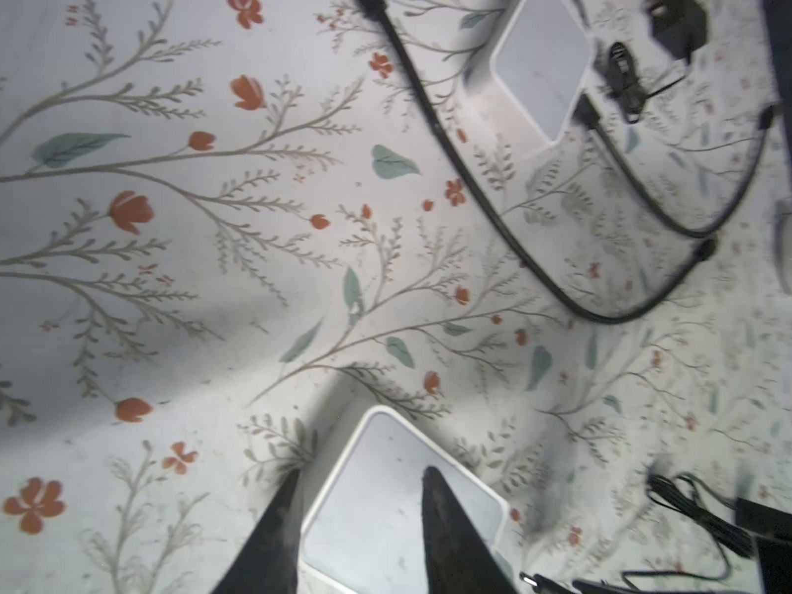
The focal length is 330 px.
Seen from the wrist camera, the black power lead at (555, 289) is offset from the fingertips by 13.9 centimeters to the right.
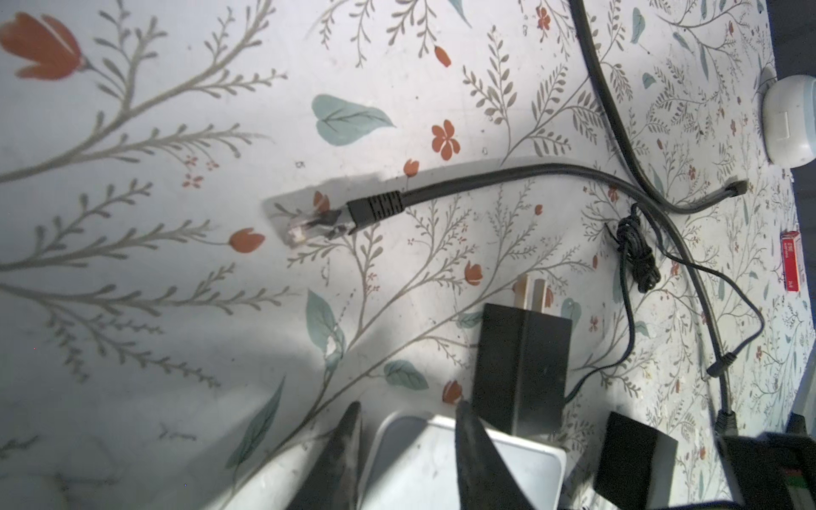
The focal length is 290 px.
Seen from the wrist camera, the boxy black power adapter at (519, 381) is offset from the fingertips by 4.8 centimeters to the right.
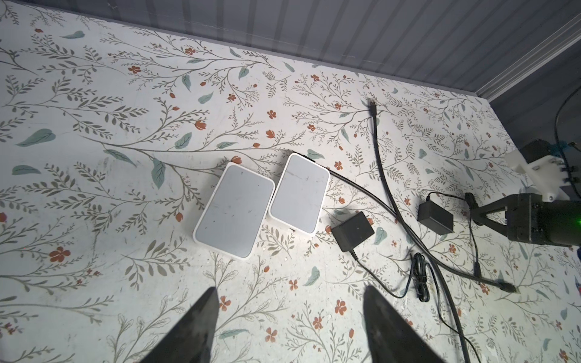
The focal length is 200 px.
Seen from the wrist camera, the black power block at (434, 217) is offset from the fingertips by 24.6 centimeters to the right.
